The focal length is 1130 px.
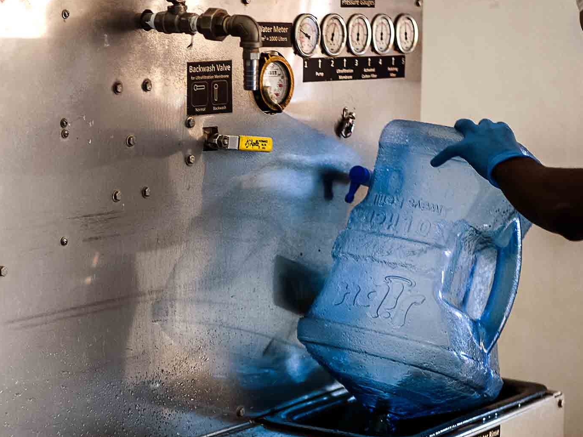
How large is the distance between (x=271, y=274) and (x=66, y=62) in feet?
1.76

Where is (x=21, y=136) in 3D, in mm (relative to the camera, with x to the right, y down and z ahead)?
(-316, -96, 1310)

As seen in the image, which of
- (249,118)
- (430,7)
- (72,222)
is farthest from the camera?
(430,7)

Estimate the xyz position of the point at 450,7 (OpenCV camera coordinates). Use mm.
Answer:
(391, -519, 2828)

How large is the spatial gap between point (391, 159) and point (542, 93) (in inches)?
38.3

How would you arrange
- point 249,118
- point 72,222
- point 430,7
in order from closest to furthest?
point 72,222 → point 249,118 → point 430,7

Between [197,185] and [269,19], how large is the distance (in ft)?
0.92

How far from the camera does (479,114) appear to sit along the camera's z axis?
111 inches

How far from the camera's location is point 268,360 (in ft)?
5.79

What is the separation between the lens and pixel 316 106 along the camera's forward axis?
5.88 feet

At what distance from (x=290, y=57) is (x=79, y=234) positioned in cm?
49

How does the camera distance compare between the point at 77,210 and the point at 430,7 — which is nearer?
the point at 77,210

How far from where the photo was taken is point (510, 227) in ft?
5.81

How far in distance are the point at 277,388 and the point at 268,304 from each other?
0.46 feet

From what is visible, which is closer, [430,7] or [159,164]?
[159,164]

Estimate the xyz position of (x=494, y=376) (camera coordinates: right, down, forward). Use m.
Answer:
(0.33, 0.26, 1.83)

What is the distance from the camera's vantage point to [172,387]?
1583mm

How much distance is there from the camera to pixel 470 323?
5.63 ft

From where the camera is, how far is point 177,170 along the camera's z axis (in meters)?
1.55

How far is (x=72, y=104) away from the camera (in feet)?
4.51

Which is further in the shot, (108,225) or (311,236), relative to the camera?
(311,236)

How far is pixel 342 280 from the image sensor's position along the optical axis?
5.72ft

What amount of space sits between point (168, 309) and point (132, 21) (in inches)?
15.8
